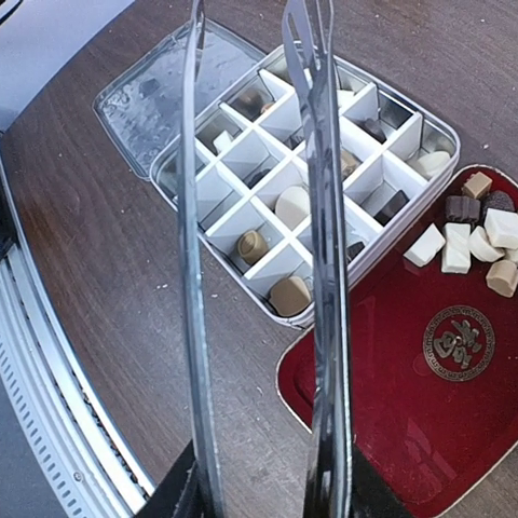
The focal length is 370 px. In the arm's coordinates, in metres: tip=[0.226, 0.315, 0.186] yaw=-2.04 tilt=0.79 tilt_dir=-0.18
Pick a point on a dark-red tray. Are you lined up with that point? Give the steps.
Dark-red tray: at (434, 432)
Where the gripper would land if it went straight down: (338, 405)
Error right in the picture ≈ 0.070 m
Error up in the picture ≈ -0.026 m
Picture right, in the arm's axes = (cos(yaw), sin(yaw)) = (cos(-2.04), sin(-2.04)) = (-0.452, -0.892)
Picture up, in the arm's axes = (-sin(yaw), cos(yaw)) = (0.892, -0.452)
Move = error right · picture right + error up · picture up = 0.070 · (-0.452, -0.892) + (-0.026) · (0.892, -0.452) = (-0.055, -0.051) m
New position = tip + move = (0.226, 0.315) + (-0.055, -0.051) = (0.171, 0.264) m
Length of the move = √((-0.055)² + (-0.051)²) = 0.075 m
Lined up (within 0.02 m)? 0.075 ≥ 0.02, so no
